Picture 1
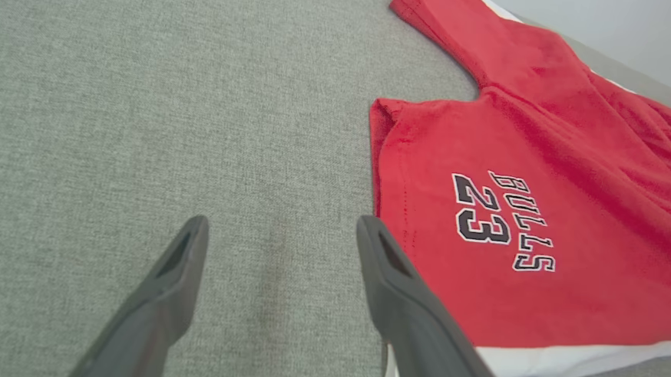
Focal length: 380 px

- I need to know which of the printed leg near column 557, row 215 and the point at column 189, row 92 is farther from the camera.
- Farther: the printed leg near column 557, row 215
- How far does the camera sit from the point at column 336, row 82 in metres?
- Looks like 0.208 meters.
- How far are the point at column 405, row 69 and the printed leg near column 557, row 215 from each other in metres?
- I get 0.120 meters.
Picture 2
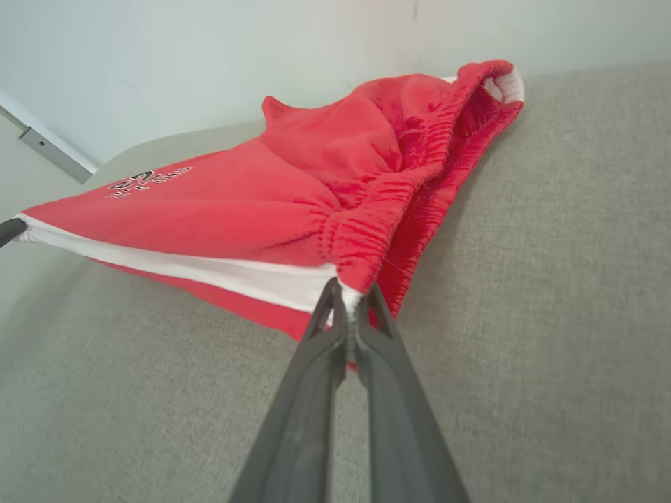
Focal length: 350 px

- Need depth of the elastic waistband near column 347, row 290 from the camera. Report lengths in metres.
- Its depth is about 0.092 meters.
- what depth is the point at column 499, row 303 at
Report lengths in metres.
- Maybe 0.134 meters.
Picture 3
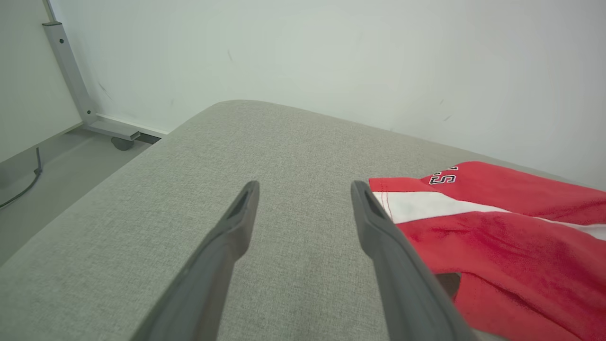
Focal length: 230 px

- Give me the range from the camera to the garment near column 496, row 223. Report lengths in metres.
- Around 0.187 meters.
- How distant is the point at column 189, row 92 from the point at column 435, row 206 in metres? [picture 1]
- Approximately 0.126 meters.
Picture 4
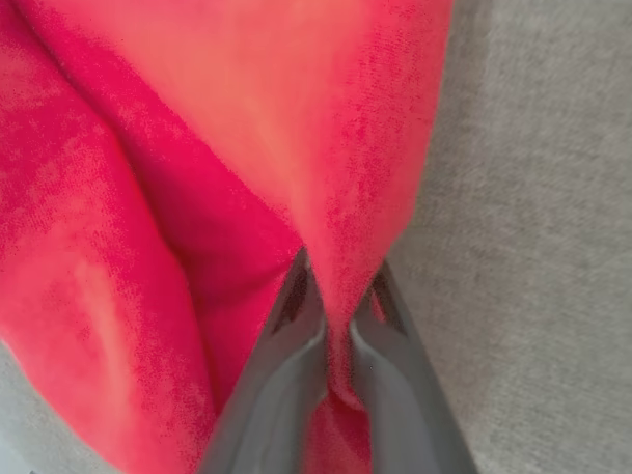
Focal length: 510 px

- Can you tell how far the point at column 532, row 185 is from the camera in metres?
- 0.105 meters.
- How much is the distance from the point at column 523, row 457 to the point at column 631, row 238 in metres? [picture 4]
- Straight line: 0.056 meters.
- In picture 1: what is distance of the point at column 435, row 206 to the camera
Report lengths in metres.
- 0.187 meters or so.
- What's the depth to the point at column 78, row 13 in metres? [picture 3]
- I'd say 0.574 meters.
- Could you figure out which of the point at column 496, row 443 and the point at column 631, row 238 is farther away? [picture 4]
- Farther: the point at column 496, row 443
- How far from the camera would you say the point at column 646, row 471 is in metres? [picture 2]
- Looks like 0.088 meters.
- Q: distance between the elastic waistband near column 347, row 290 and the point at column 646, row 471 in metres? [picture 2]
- Estimated: 0.101 meters.
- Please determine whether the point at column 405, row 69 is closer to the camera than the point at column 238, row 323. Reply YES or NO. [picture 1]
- NO
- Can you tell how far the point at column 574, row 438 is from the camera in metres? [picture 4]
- The point at column 574, row 438 sits about 0.110 meters away.
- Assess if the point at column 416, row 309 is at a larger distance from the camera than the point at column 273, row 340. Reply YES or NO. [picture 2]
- NO
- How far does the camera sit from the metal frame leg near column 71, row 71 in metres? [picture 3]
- About 0.622 meters.
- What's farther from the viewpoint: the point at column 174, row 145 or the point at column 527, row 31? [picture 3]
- That's the point at column 527, row 31.
